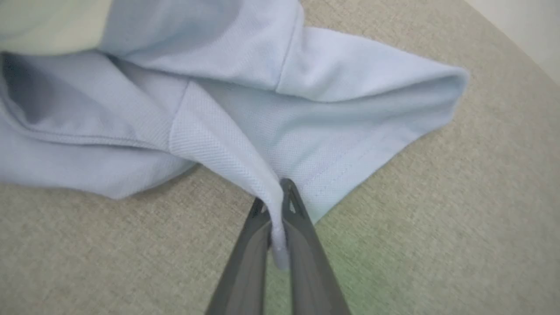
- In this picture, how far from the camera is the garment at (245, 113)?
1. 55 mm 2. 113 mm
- 2
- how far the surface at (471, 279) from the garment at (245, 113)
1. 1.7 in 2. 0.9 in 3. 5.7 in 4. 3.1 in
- 3
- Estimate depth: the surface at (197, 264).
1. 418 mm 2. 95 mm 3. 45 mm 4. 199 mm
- 2
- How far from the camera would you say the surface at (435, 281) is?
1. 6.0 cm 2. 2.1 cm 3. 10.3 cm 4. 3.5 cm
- 3
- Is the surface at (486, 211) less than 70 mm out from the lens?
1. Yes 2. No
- 2
